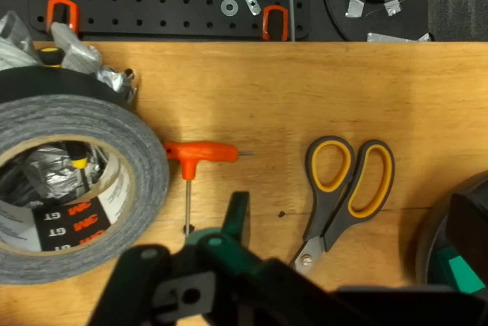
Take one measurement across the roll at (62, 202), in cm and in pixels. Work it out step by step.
True size ≈ 13.4 cm
Edges: (62, 69), (62, 278)
Size in pixels = 278 - 69 = 209 px
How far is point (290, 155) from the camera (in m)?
0.312
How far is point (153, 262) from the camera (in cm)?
10.3
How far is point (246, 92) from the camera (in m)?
0.304
